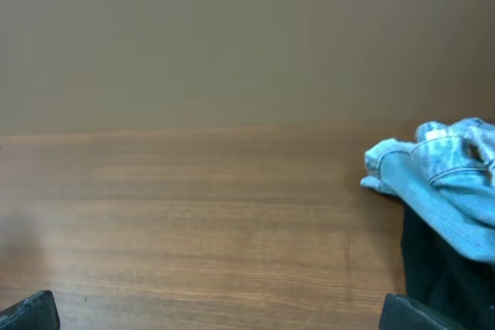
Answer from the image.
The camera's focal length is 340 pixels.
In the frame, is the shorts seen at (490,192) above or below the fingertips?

The shorts seen at (490,192) appears above the fingertips in the frame.

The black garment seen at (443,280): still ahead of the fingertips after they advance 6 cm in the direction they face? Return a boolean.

true

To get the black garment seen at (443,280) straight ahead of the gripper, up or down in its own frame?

For pointing at the black garment seen at (443,280), the required vertical shift in the tool frame is down.

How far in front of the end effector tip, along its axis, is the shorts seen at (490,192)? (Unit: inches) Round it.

Along the tool axis, the shorts seen at (490,192) sits beyond the tool tip by 7 in.

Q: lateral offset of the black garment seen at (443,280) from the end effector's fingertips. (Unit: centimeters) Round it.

Centering the tool tip on the black garment seen at (443,280) calls for a sideways translation of 18 cm right.

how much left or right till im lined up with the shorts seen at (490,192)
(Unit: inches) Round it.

To be in line with the shorts seen at (490,192), the fingertips should slide 8 in right.

